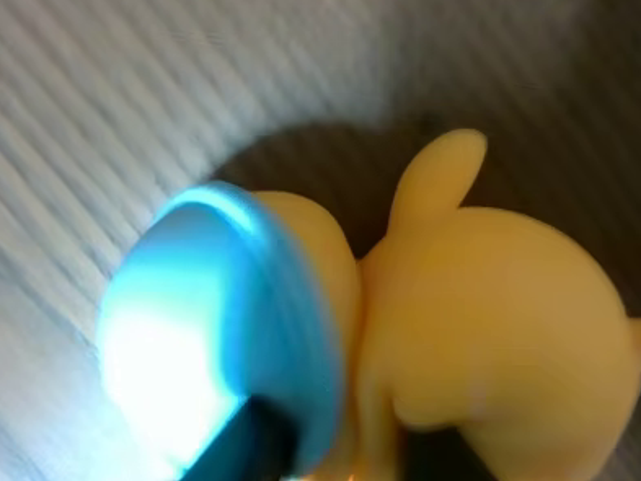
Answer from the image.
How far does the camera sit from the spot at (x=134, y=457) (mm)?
Approx. 140 millimetres.
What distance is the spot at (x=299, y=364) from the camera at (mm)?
Approx. 79 millimetres.
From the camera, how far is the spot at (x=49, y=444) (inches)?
Approx. 5.7 inches.
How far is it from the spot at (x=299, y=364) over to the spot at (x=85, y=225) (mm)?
Approx. 70 millimetres.
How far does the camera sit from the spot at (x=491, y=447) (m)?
Approx. 0.078 metres.
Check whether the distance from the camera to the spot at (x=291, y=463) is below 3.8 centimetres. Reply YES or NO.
NO.
